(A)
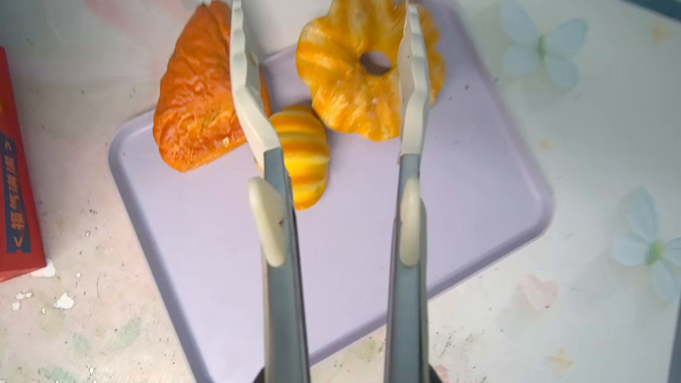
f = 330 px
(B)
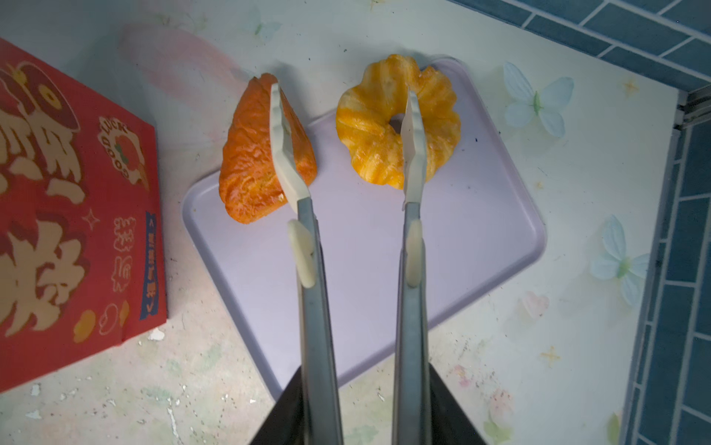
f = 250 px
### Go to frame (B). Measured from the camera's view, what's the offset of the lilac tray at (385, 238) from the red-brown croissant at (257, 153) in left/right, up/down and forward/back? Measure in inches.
5.2 in right, 3.1 in down, 2.4 in forward

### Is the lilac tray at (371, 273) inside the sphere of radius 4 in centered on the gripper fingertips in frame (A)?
no

